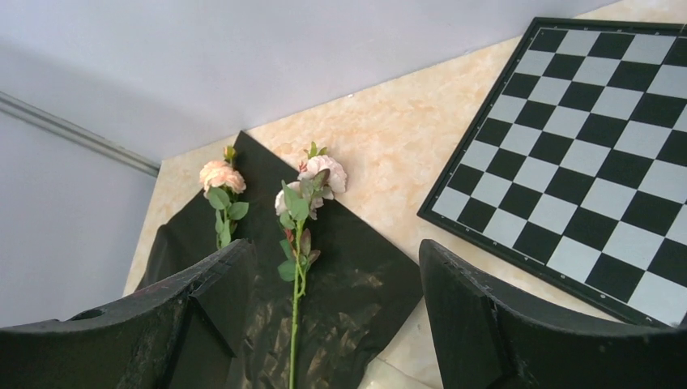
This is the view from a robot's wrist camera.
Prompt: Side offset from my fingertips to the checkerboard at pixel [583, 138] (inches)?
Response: 10.7 right

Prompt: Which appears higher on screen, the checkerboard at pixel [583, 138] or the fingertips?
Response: the checkerboard at pixel [583, 138]

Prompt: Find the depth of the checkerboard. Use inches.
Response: 15.1

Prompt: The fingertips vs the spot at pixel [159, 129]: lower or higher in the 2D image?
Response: lower

